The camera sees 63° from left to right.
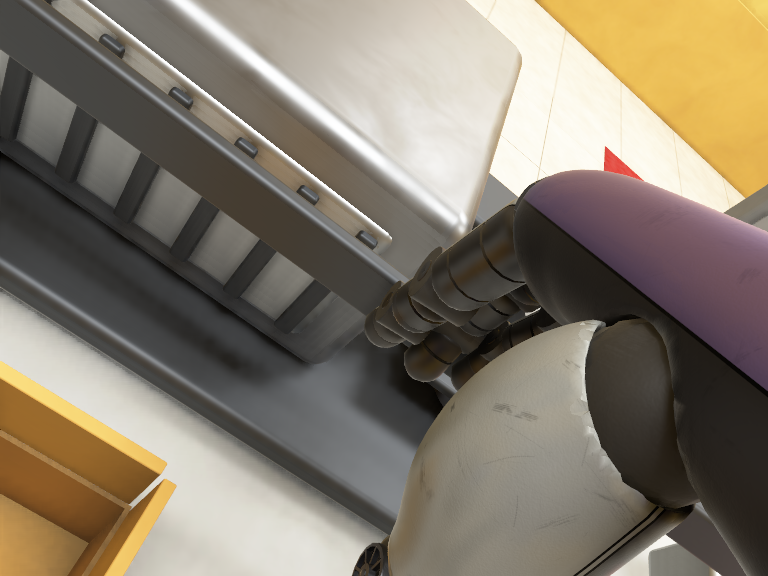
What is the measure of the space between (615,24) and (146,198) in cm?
493.7

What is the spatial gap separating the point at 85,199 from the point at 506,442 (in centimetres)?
47.6

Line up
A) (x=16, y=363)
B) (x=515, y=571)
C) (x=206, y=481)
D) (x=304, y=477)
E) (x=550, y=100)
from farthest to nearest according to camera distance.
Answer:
(x=550, y=100) → (x=304, y=477) → (x=206, y=481) → (x=16, y=363) → (x=515, y=571)

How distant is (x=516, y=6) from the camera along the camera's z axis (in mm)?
4355

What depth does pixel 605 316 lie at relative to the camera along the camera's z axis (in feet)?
0.46

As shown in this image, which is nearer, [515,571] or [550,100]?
[515,571]

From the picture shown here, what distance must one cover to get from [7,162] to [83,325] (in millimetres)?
156

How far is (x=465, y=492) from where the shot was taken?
13.3cm

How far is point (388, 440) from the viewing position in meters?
0.59

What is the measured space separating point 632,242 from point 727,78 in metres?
5.39

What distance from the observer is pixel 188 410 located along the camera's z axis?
0.52 m

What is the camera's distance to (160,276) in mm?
539

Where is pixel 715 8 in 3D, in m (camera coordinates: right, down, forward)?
(2.338, -1.971, 4.382)

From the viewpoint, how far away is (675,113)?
16.118 feet

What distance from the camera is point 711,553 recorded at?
0.44 metres

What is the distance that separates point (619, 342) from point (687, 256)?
2.2cm

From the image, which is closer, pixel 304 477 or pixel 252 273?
pixel 252 273

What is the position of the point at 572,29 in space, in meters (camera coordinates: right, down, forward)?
(1.434, -1.967, 4.729)

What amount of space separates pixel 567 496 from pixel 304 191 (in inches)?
13.26

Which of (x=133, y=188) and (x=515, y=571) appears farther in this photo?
(x=133, y=188)

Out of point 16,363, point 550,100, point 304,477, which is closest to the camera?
point 16,363

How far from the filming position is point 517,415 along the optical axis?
0.13 metres

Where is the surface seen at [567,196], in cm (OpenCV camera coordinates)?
(5.3, -2.6, 17.9)
